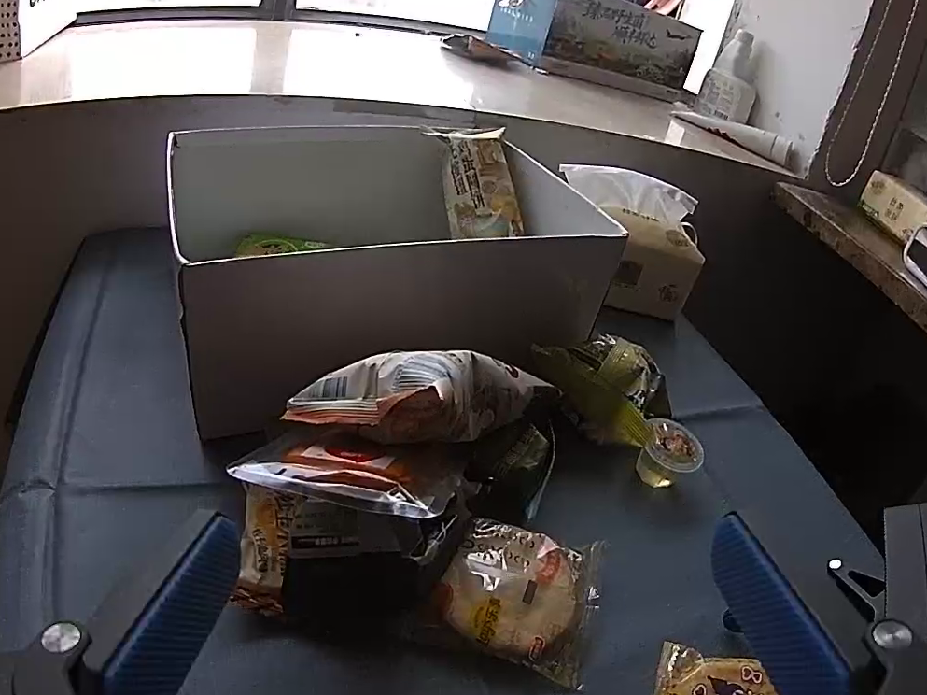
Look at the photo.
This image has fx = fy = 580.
Determine whether the green packet near (254, 237) is down or up from the snack packet near (404, 393) in the image. Format: JSON -> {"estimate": "up"}
To reach the snack packet near (404, 393), which way would the green packet near (254, 237) need to slide across the image, right or left? Format: JSON -> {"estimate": "right"}
What depth direction, closer to the camera or farther from it, takes the white box near (269, 326) to the green packet near (254, 237)? Format: JSON -> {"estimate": "farther"}
is the snack packet near (404, 393) less than 0.7in across
Format: JSON -> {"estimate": false}
Does sliding the green packet near (254, 237) across to the snack packet near (404, 393) bring it closer to the camera or take it farther from the camera? Format: JSON -> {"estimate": "closer"}
left or right: which way must the white box near (269, 326) shift to be centred horizontally in the frame? Format: JSON -> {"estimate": "right"}
